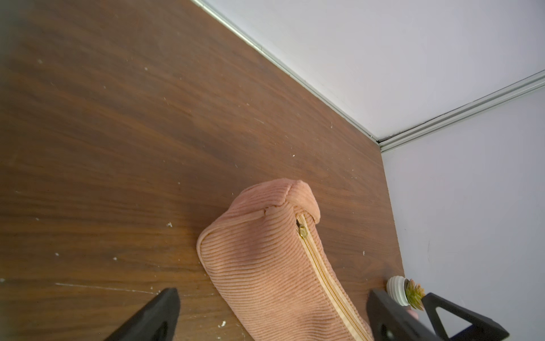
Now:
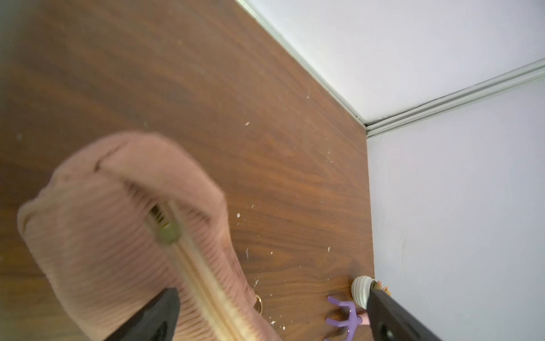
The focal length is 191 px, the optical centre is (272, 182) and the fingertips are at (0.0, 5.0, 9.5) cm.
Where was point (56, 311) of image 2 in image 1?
[208, 294]
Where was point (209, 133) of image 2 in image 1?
[272, 166]
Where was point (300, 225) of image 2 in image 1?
[339, 233]
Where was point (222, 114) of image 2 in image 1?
[278, 151]
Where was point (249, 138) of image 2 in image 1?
[296, 166]
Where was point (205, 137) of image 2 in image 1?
[270, 170]
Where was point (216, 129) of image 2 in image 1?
[276, 162]
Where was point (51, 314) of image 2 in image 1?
[204, 297]
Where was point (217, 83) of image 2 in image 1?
[272, 129]
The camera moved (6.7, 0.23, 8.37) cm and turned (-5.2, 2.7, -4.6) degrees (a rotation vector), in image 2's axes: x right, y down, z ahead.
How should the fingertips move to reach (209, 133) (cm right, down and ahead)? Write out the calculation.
Match in image 1: (272, 166)
Lens distortion: small
Corrected for the turn = (272, 166) rotated by (5.2, -2.7, 4.6) degrees = (265, 148)
Disparity in x = 265 - 209 = 56 px
Pixels from centre = 265 - 272 = -7 px
Depth = (focal length × move right - pixels from centre × move ahead) / disparity = (191 × 6.7 - (-7) × 8.37) / 56 = (1279.7 - (-58.59)) / 56 = 1338.29 / 56 = 23.9 cm
Right of the camera ≈ -8.0 cm
Down from the camera ≈ -5.8 cm
Offset = (right, down, depth) - fingertips = (-8.0, -5.8, 23.9) - (0.0, 5.0, 9.5) = (-8.0, -10.8, 14.4) cm
If I closed now, would that point be between the fingertips? no
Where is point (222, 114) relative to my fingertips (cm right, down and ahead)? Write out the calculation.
Match in image 1: (278, 151)
Lens distortion: small
Corrected for the turn = (278, 151) rotated by (5.2, -2.7, 4.6) degrees = (272, 133)
Disparity in x = 272 - 222 = 50 px
Pixels from centre = 272 - 272 = 0 px
Depth = (focal length × move right - pixels from centre × move ahead) / disparity = (191 × 6.7 - 0 × 8.37) / 50 = (1279.7 - 0) / 50 = 1279.7 / 50 = 25.6 cm
Right of the camera ≈ -6.7 cm
Down from the camera ≈ -8.5 cm
Offset = (right, down, depth) - fingertips = (-6.7, -8.5, 25.6) - (0.0, 5.0, 9.5) = (-6.7, -13.5, 16.1) cm
If I closed now, would that point be between the fingertips? no
